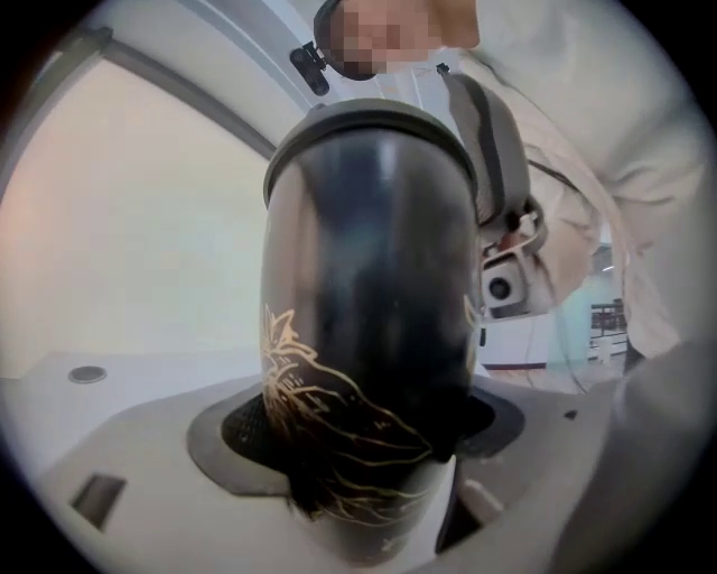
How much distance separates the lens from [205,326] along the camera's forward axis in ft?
1.876

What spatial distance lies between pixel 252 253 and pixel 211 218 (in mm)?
278

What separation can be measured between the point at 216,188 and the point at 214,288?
0.478 metres

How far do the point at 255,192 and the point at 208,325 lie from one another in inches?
29.40

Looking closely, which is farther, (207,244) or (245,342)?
(245,342)

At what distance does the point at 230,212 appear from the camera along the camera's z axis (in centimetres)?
67.4

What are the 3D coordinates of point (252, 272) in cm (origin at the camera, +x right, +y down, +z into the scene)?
(-57.7, -7.7, 81.0)

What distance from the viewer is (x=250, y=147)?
2.320 ft

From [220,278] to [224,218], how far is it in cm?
29.4

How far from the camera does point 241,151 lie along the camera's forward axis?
667 mm

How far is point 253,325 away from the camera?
2.639ft

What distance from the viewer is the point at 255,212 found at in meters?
0.814

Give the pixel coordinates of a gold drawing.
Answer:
[294, 386]

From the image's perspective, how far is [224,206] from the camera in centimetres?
64.3

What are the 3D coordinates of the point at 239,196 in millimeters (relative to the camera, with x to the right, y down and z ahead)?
(-636, -474, 709)

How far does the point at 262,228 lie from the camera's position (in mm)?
862
